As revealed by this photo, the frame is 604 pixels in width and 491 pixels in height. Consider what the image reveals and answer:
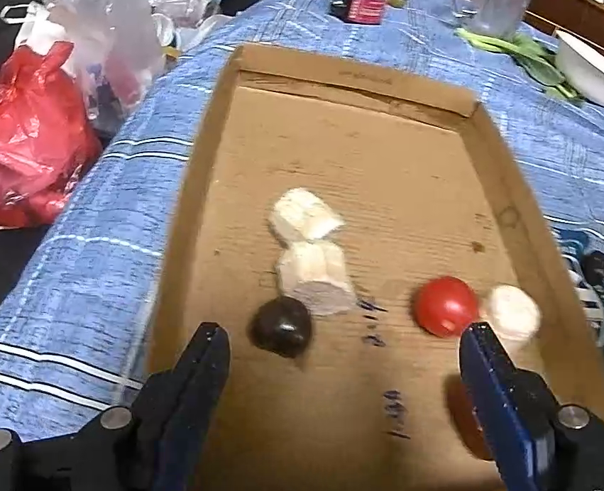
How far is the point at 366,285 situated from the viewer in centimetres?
22.4

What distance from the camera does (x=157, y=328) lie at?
0.15 metres

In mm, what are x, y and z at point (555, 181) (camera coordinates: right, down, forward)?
(224, -54, 338)

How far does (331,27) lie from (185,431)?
16.79 inches

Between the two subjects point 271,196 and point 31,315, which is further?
point 271,196

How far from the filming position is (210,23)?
0.92 meters

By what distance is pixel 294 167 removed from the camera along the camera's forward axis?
0.27 meters

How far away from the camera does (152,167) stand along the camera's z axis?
251 mm

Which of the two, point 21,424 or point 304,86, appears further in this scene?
point 304,86

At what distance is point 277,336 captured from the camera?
0.18 m

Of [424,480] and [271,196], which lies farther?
[271,196]

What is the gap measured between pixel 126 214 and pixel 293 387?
0.13 metres

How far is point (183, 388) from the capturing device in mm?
88

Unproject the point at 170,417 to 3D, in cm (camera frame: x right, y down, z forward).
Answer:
(-2.6, 3.4, 7.9)

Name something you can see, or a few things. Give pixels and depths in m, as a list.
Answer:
- cardboard tray (197, 191): 0.224 m
- red plastic bag (21, 148): 0.506 m

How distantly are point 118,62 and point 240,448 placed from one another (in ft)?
2.21

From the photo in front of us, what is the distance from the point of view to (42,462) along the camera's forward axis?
68mm

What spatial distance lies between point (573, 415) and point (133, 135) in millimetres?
282
